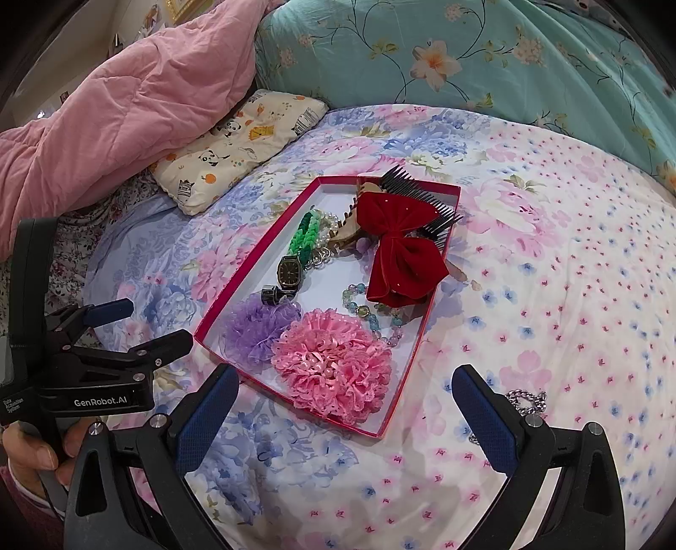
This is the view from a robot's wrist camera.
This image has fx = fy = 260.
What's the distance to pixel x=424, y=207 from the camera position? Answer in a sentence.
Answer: It's 24.5 cm away.
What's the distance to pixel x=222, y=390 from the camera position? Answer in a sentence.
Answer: It's 9.2 cm away.
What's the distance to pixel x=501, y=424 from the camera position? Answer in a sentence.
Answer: It's 6.6 cm away.
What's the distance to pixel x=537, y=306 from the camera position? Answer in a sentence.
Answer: It's 20.1 cm away.
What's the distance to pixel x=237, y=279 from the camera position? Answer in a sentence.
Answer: It's 28.5 cm away.
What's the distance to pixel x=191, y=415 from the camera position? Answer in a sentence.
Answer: It's 6.9 cm away.
